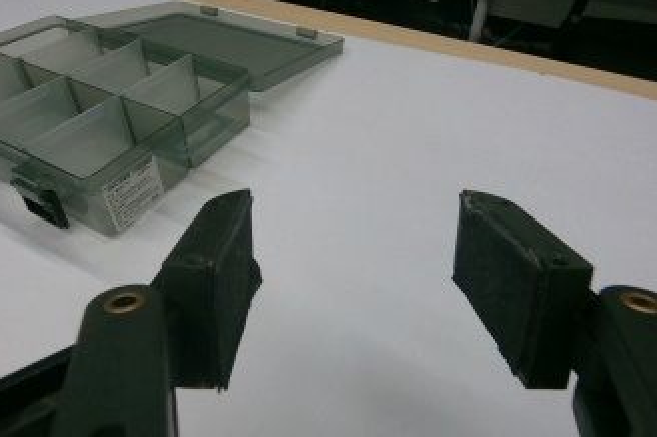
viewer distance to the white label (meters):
0.225
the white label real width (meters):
0.033
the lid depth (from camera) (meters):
0.396
